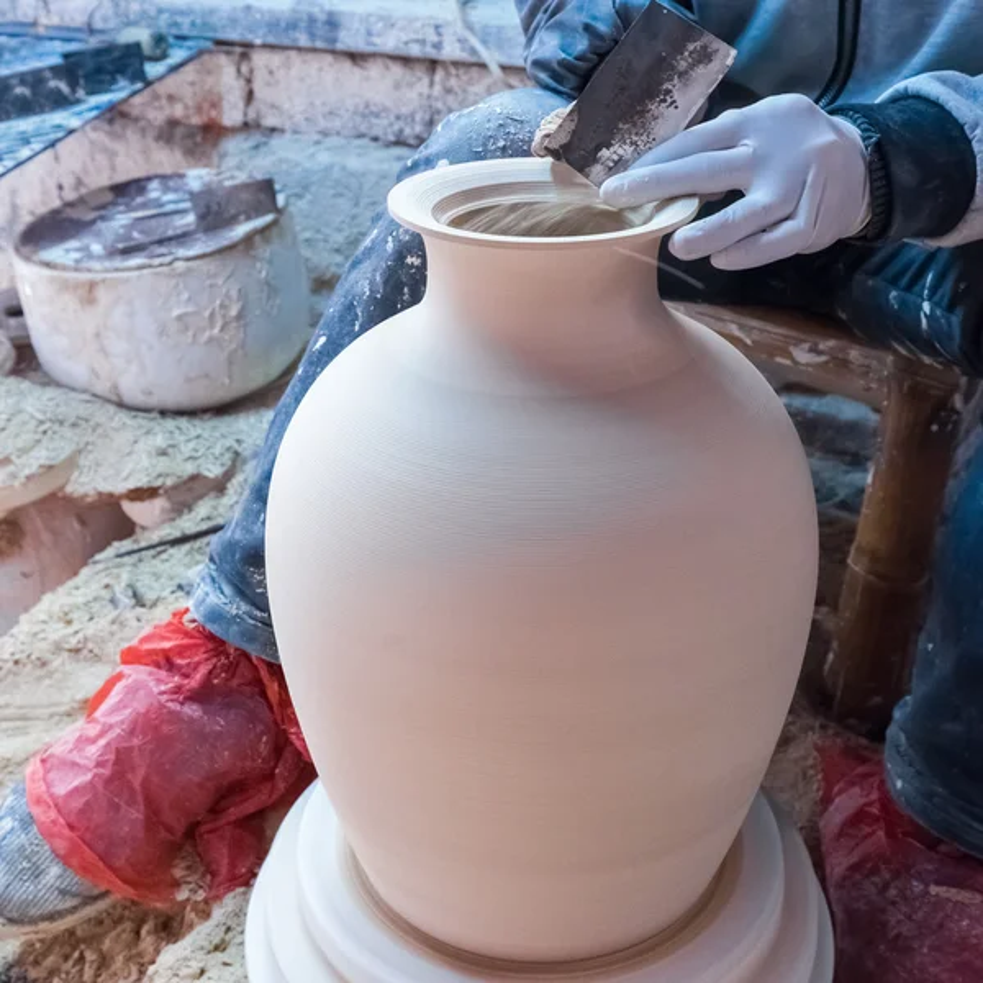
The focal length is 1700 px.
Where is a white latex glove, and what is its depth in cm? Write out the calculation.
Location: (769, 174)
Opposite edges: (602, 194), (867, 174)
Span in pixels = √((867 - 602)² + (194 - 174)²) = 266 px
True span ≈ 16.2 cm
Depth = focal length × true span / span in pixels = 1700 × 16.2 / 266 = 103.5 cm
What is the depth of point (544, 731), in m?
1.00
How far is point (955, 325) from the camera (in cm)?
121.4
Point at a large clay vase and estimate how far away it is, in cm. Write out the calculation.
Location: (543, 580)
Opposite edges: (530, 161), (549, 954)
Span in pixels = √((549 - 530)² + (954 - 161)²) = 793 px
True span ≈ 47.6 cm
Depth = focal length × true span / span in pixels = 1700 × 47.6 / 793 = 102.0 cm
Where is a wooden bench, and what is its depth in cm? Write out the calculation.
Location: (887, 493)
Opposite edges: (831, 323), (887, 723)
Span in pixels = √((887 - 831)² + (723 - 323)²) = 404 px
True span ≈ 33.2 cm
Depth = focal length × true span / span in pixels = 1700 × 33.2 / 404 = 139.7 cm
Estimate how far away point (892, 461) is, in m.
1.40
